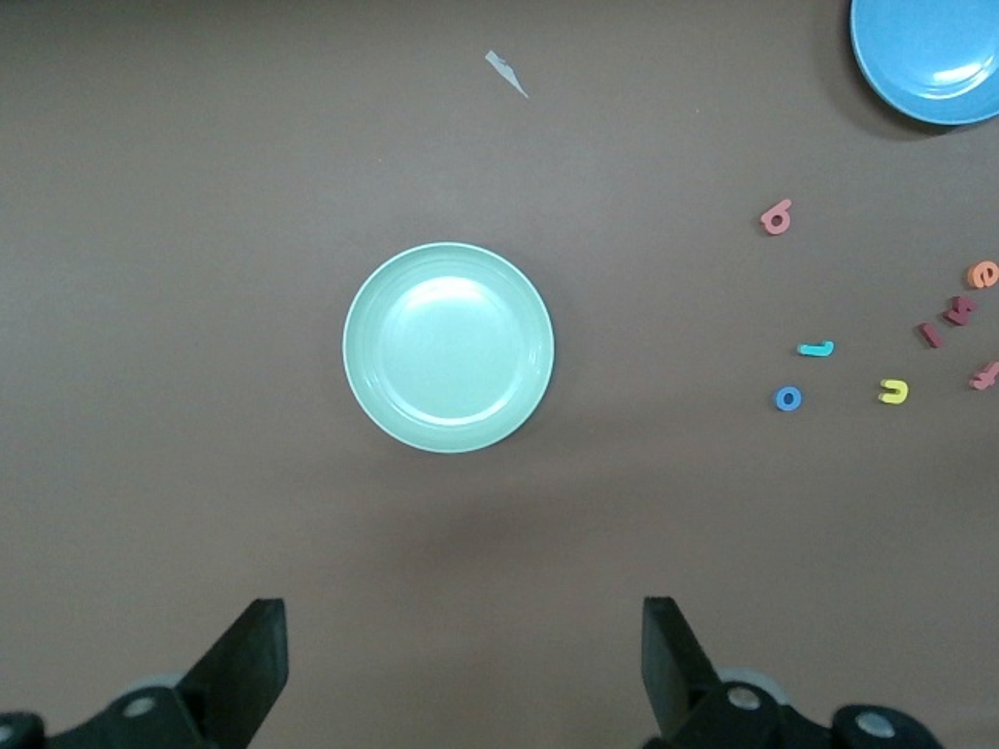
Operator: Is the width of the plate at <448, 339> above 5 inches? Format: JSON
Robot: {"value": true}
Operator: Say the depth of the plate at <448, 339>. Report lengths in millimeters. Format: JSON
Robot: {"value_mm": 586}
